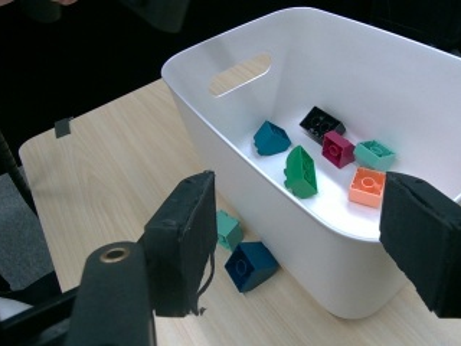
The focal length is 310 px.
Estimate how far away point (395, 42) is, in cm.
27.5
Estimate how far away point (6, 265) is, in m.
1.050
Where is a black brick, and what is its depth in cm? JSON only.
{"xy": [320, 123], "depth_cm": 38.3}
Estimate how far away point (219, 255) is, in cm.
31.3
